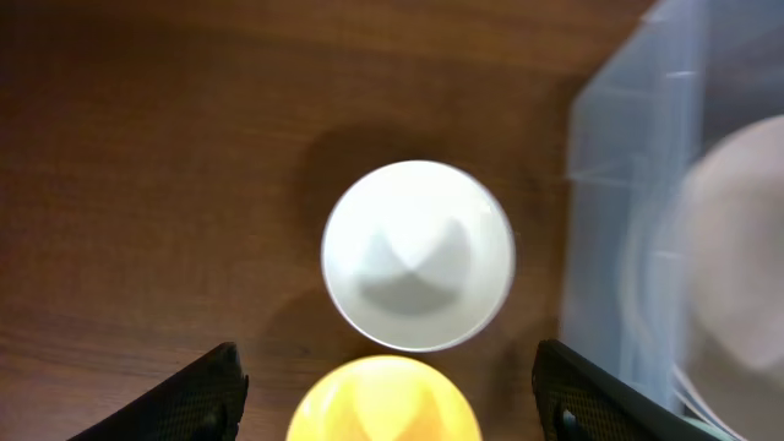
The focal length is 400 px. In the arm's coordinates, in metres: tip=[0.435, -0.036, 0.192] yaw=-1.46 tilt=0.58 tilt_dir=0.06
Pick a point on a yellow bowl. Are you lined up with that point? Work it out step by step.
Yellow bowl: at (385, 398)
Spot straight below the gripper: (382, 300)
Gap right in the picture ≈ 0.003 m
Gap up in the picture ≈ -0.070 m
Picture right, in the arm's axes = (cos(yaw), sin(yaw)) = (cos(-1.46), sin(-1.46)) = (0.111, -0.994)
Picture up, in the arm's axes = (-sin(yaw), cos(yaw)) = (0.994, 0.111)
Move = gap right * picture right + gap up * picture up = 0.003 * (0.111, -0.994) + (-0.070) * (0.994, 0.111) = (-0.069, -0.011) m
Target = tip + move = (0.435, -0.036) + (-0.069, -0.011) = (0.366, -0.047) m
Distance to move = sqrt((-0.069)^2 + (-0.011)^2) = 0.070 m
Lined up (within 0.02 m)? 0.070 >= 0.02, so no
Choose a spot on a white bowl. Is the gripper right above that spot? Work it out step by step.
White bowl: at (418, 245)
Spot straight below the gripper: (382, 300)
Gap right in the picture ≈ 0.027 m
Gap up in the picture ≈ 0.041 m
Picture right, in the arm's axes = (cos(yaw), sin(yaw)) = (cos(-1.46), sin(-1.46)) = (0.111, -0.994)
Picture up, in the arm's axes = (-sin(yaw), cos(yaw)) = (0.994, 0.111)
Move = gap right * picture right + gap up * picture up = 0.027 * (0.111, -0.994) + 0.041 * (0.994, 0.111) = (0.044, -0.022) m
Target = tip + move = (0.435, -0.036) + (0.044, -0.022) = (0.479, -0.058) m
Distance to move = sqrt(0.044^2 + (-0.022)^2) = 0.049 m
Lined up (within 0.02 m)? 0.049 >= 0.02, so no
